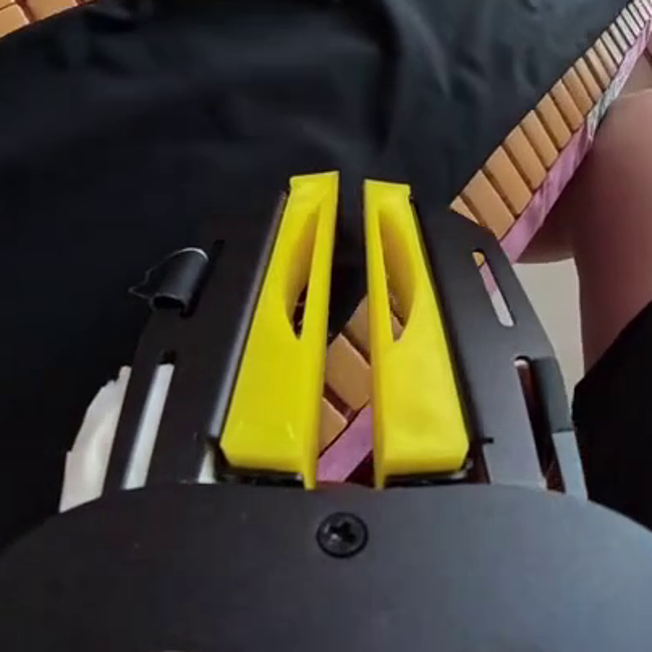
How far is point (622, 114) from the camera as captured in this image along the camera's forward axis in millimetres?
285

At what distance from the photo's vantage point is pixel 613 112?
293mm

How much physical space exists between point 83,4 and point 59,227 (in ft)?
0.306

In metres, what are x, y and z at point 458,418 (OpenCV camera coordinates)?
(0.021, 0.016, 0.073)

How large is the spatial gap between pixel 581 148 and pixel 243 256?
0.293 metres

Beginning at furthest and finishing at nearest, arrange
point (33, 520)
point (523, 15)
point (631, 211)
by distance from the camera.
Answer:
point (631, 211)
point (523, 15)
point (33, 520)

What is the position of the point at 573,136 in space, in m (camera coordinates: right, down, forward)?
(0.160, -0.113, 0.247)

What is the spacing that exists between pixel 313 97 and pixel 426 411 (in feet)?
0.486

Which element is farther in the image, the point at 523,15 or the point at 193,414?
the point at 523,15

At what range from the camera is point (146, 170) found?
0.151 m

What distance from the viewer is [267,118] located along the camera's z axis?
0.545 ft

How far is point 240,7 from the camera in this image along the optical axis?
6.29 inches

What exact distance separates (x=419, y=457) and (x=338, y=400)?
0.118m

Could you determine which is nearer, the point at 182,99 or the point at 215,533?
the point at 215,533

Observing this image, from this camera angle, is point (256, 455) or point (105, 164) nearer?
point (256, 455)

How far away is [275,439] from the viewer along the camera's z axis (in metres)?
0.072

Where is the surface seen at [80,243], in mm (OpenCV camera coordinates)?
(-85, -23, 143)

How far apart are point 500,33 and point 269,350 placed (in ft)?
0.797

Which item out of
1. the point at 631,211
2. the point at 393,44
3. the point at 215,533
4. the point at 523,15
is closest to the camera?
the point at 215,533

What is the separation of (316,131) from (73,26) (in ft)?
0.361

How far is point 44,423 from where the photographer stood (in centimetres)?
14.1

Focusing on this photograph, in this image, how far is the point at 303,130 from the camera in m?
0.172

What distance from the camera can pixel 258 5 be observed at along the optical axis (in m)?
0.163
